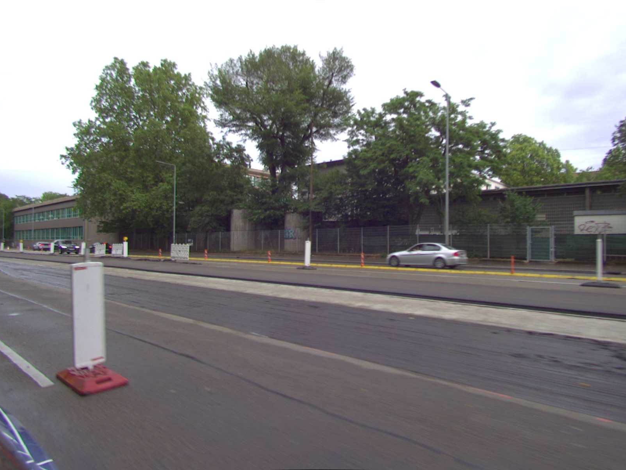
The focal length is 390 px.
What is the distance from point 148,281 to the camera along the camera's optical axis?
632 inches

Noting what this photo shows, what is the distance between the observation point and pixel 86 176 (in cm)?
5069

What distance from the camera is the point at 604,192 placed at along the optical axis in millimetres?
29855

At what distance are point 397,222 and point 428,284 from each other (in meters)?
20.1

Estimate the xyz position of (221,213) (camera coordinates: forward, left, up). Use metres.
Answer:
(45.81, 10.70, 2.45)

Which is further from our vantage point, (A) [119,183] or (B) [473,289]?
(A) [119,183]

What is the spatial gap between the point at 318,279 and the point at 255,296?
10.2 ft

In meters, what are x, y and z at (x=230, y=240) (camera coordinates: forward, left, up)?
(46.10, 9.64, -0.62)

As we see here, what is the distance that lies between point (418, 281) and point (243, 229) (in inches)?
1357

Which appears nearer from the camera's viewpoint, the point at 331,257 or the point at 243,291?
the point at 243,291

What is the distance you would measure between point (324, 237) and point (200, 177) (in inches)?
1126

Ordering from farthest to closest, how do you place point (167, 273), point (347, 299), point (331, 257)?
point (331, 257)
point (167, 273)
point (347, 299)

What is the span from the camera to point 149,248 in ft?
187

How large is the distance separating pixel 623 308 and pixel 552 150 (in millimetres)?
63458

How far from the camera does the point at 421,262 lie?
21.1 m

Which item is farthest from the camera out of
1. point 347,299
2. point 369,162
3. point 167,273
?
point 369,162

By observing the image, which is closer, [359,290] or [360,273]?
[359,290]

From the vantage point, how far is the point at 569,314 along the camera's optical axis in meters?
7.18

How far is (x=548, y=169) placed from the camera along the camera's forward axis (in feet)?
190

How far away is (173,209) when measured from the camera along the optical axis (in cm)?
4924

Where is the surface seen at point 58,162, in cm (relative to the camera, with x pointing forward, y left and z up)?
(4937, 3160, 875)

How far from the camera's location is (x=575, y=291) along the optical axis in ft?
30.3

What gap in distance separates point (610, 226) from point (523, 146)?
146ft
